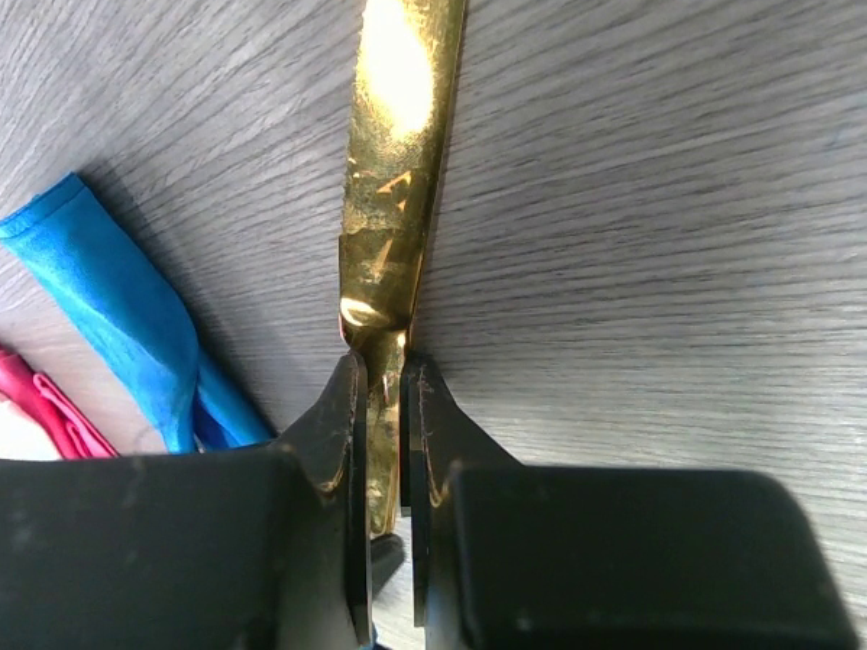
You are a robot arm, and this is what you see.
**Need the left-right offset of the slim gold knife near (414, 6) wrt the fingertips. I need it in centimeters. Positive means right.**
0.4

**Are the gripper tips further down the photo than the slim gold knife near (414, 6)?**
yes

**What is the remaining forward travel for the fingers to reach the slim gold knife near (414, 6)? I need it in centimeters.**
1.4

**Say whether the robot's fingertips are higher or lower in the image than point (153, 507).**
higher

